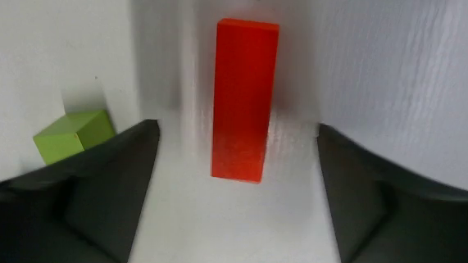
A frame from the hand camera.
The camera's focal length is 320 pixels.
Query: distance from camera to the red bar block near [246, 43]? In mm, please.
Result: Approx. 129 millimetres
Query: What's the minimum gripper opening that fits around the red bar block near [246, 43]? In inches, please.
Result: Approx. 1.0 inches
